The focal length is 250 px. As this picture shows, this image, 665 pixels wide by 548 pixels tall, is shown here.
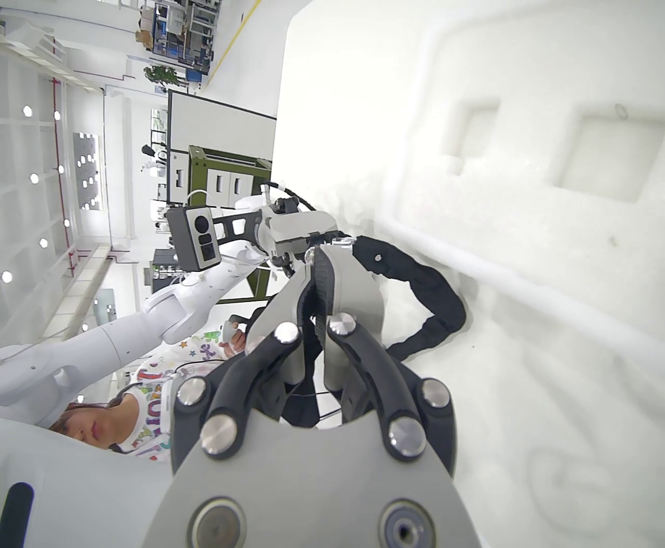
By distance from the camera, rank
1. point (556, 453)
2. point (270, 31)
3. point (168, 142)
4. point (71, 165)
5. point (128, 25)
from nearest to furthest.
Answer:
point (556, 453) → point (168, 142) → point (270, 31) → point (128, 25) → point (71, 165)

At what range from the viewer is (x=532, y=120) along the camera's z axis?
0.492 ft

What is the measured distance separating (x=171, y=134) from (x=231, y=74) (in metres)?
3.379

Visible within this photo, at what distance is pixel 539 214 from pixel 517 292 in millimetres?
53

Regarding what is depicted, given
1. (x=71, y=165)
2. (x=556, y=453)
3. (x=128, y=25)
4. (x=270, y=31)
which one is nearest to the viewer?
(x=556, y=453)

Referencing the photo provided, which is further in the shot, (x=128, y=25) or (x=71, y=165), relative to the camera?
(x=71, y=165)

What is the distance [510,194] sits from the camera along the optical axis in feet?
0.546

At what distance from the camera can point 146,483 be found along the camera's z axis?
288 mm

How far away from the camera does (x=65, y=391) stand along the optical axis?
38.9cm

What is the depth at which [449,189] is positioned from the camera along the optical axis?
0.205 metres

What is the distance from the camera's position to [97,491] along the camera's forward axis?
242 mm

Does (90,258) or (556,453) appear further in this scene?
(90,258)

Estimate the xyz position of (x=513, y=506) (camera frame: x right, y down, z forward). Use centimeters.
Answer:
(17.1, 21.6, 19.9)

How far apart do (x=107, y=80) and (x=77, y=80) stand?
57.0 cm

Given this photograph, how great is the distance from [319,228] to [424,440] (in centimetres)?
18.8

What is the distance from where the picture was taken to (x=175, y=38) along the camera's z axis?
486.4 centimetres

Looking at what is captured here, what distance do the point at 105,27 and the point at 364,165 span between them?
301.55 inches

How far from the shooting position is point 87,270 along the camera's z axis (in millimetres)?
5493

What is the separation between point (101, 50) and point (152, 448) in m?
7.452

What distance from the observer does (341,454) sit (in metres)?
0.053

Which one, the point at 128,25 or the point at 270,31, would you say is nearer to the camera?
the point at 270,31

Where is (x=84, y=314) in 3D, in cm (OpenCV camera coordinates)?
(-517.0, 102.2, 513.2)

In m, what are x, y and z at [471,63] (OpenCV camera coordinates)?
(0.114, -0.157, 0.177)
